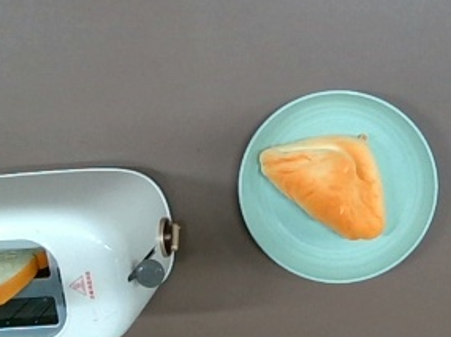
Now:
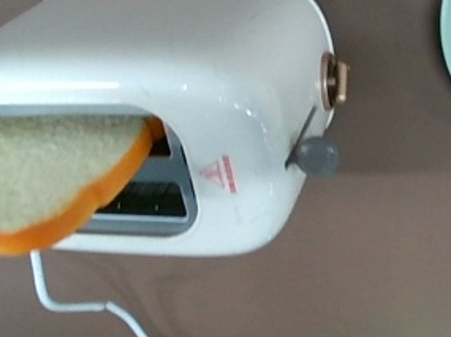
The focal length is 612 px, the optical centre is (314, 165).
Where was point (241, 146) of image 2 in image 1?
[98, 264]
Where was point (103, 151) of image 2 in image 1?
[3, 271]
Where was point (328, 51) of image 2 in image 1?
[166, 217]
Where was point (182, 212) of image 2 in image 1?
[55, 320]
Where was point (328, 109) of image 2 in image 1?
[165, 257]
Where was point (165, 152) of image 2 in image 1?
[46, 275]
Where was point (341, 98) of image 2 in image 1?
[174, 248]
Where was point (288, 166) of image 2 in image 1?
[131, 280]
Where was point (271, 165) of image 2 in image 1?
[118, 277]
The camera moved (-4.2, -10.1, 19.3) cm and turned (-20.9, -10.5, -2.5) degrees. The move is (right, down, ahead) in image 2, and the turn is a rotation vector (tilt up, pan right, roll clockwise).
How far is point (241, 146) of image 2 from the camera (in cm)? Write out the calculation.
Match in image 1: (98, 264)
Lens distortion: small
Without the rotation = (98, 264) rotated by (20.9, 10.5, 2.5) degrees = (218, 31)
Disparity in y = 31 - 146 = -115 px
Pixels from centre = 31 - 165 = -134 px
Depth = (focal length × move down - pixels from centre × move ahead) / disparity = (612 × (-10.1) - (-134) × 19.3) / (-115) = (-6181.2 - (-2586.2)) / (-115) = -3595 / (-115) = 31.3 cm
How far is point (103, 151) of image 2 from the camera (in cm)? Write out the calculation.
Match in image 1: (3, 271)
Lens distortion: small
Without the rotation = (3, 271) rotated by (20.9, 10.5, 2.5) degrees = (133, 35)
Disparity in y = 35 - 151 = -116 px
Pixels from centre = 35 - 165 = -130 px
Depth = (focal length × move down - pixels from centre × move ahead) / disparity = (612 × (-10.1) - (-130) × 19.3) / (-116) = (-6181.2 - (-2509)) / (-116) = -3672.2 / (-116) = 31.7 cm
